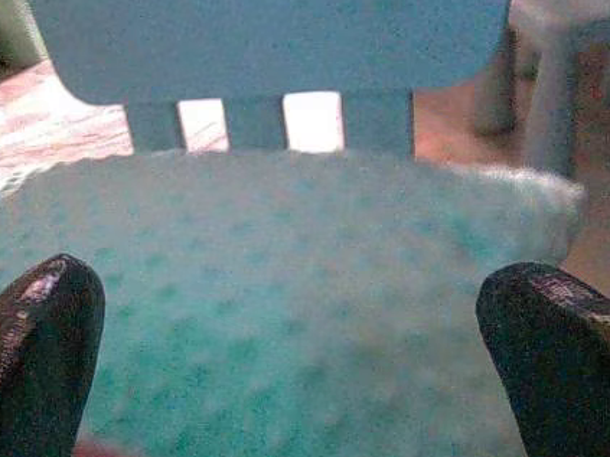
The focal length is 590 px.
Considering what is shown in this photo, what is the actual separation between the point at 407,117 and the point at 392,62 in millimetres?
41

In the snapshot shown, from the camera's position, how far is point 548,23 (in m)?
0.862

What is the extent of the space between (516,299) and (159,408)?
6.13 inches

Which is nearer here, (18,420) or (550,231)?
(18,420)

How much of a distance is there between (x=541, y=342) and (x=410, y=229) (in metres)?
0.180

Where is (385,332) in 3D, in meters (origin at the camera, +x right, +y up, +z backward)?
(0.028, -0.037, -0.212)

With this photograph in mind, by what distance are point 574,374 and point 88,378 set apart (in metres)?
0.074

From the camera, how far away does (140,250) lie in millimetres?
271

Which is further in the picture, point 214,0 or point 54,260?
point 214,0

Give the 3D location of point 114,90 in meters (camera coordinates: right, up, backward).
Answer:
(-0.154, 0.112, -0.464)

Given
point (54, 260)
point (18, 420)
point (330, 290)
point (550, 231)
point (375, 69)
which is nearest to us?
point (18, 420)

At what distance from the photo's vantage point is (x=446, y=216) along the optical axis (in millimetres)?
280

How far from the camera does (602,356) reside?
74 millimetres

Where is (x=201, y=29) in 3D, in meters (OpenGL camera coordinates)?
(-0.073, 0.139, -0.410)

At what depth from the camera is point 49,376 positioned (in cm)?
7.5

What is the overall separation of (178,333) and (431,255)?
0.110 m

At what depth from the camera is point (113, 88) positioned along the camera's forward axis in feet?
1.522

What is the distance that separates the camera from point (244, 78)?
419 millimetres

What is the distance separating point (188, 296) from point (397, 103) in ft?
0.736

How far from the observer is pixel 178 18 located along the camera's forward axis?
41.1cm

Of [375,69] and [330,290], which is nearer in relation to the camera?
[330,290]

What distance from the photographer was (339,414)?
189mm

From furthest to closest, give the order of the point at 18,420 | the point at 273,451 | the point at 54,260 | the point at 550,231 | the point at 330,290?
1. the point at 550,231
2. the point at 330,290
3. the point at 273,451
4. the point at 54,260
5. the point at 18,420
